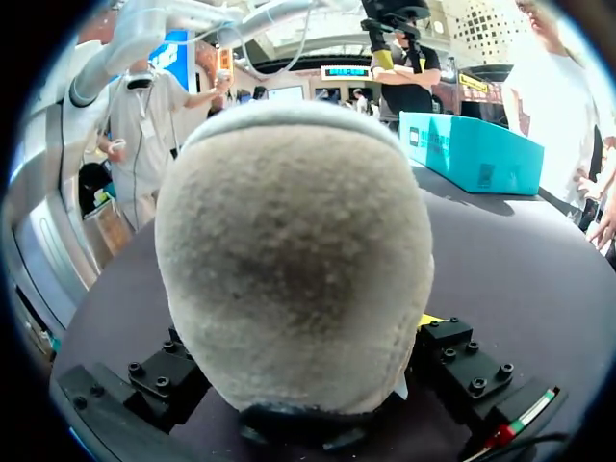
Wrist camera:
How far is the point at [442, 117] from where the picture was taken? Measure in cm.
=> Measured from the camera, the point at [442, 117] is 32.1 cm away.
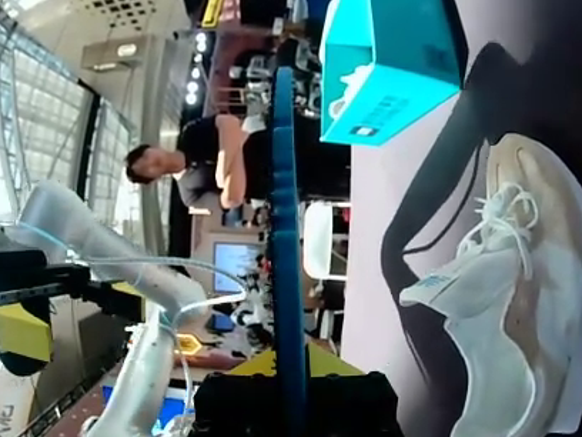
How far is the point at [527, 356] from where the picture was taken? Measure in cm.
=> Measured from the camera, the point at [527, 356] is 13.4 cm away.
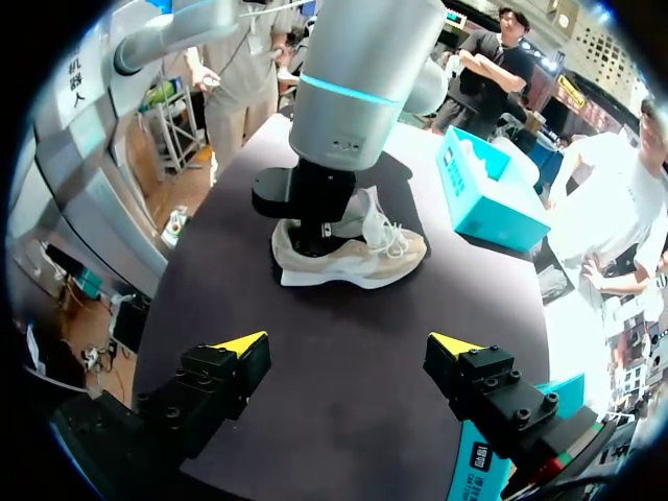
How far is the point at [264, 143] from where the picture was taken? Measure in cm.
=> Measured from the camera, the point at [264, 143] is 60.2 cm away.
